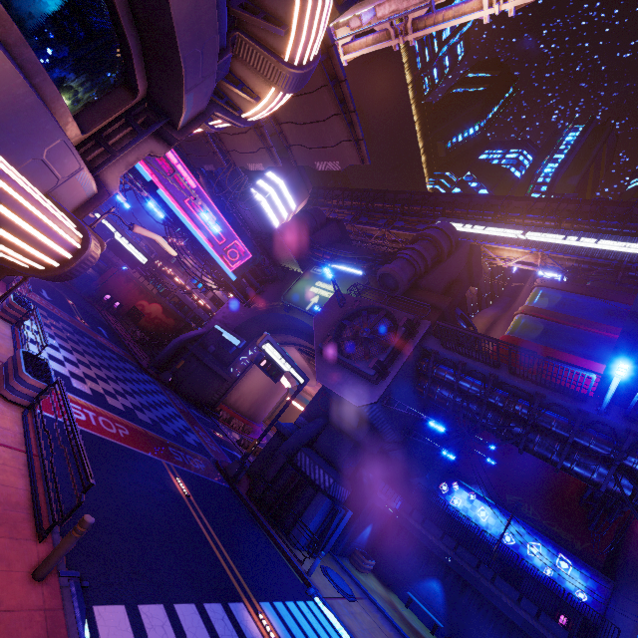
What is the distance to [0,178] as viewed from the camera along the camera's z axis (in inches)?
103

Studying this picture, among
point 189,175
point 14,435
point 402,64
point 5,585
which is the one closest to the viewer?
point 5,585

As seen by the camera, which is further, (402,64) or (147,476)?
(402,64)

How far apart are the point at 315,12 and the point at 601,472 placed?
17997 millimetres

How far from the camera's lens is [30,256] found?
133 inches

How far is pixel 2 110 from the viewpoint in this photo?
111 inches

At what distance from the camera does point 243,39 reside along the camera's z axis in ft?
16.0

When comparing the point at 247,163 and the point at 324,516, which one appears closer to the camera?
the point at 247,163

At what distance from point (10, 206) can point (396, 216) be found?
2339 inches

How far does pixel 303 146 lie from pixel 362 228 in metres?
50.7

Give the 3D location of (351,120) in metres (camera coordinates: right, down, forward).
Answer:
(1.01, -6.21, 9.97)

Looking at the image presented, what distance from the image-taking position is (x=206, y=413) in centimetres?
3184

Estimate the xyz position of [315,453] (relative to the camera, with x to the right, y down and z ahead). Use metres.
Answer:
(-0.21, 7.99, 19.00)

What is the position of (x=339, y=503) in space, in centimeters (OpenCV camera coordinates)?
(118, 1068, 1842)

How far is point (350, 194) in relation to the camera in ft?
218

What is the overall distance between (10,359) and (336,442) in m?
15.2

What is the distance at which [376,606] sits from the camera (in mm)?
16891

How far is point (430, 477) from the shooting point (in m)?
27.4

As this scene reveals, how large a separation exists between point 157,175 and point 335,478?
24.6 meters

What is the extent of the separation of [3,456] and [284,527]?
13.2 m

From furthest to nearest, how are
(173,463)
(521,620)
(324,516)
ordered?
(521,620) → (324,516) → (173,463)

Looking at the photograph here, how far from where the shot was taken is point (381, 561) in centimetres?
2325

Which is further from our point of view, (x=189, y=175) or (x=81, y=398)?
(x=189, y=175)
